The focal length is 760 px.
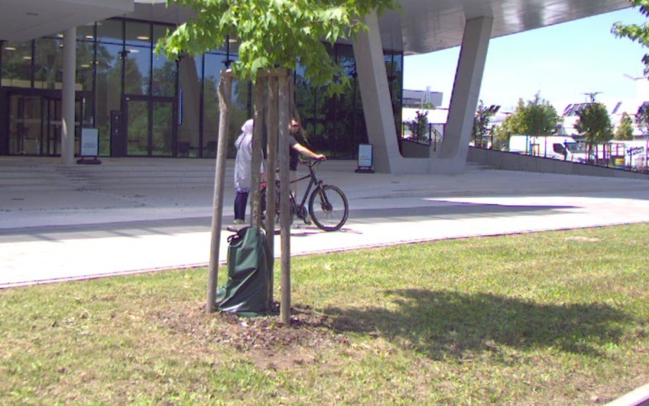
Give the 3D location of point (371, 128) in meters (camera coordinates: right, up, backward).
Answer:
(1.79, 2.93, -31.67)

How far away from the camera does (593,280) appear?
8.31 metres

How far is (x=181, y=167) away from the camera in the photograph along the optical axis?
2413cm

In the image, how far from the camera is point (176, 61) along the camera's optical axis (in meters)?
5.65

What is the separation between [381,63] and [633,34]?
60.0 ft

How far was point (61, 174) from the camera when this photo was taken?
67.6 feet

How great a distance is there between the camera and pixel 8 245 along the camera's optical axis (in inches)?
354

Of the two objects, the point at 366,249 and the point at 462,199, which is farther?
the point at 462,199

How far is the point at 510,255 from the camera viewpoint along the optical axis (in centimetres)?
1012

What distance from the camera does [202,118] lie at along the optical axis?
34016mm

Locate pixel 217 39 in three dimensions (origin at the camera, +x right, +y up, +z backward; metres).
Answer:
(-0.75, 1.10, -5.22)

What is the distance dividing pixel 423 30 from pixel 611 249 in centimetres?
2812

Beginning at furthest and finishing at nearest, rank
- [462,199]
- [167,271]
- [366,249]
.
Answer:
[462,199] > [366,249] > [167,271]

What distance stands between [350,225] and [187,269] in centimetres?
531

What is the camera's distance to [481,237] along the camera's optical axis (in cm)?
1223

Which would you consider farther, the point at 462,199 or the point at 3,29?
the point at 462,199

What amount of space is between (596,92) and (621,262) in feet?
133

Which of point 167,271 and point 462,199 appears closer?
point 167,271

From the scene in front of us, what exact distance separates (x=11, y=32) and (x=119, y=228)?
10.6 metres

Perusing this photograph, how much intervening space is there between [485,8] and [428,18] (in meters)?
2.47

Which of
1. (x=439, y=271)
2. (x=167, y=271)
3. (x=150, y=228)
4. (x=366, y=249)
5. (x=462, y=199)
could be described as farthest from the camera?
(x=462, y=199)

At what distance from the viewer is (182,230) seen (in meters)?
11.3

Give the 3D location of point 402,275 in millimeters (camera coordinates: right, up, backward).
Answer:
(754, -698, -7987)
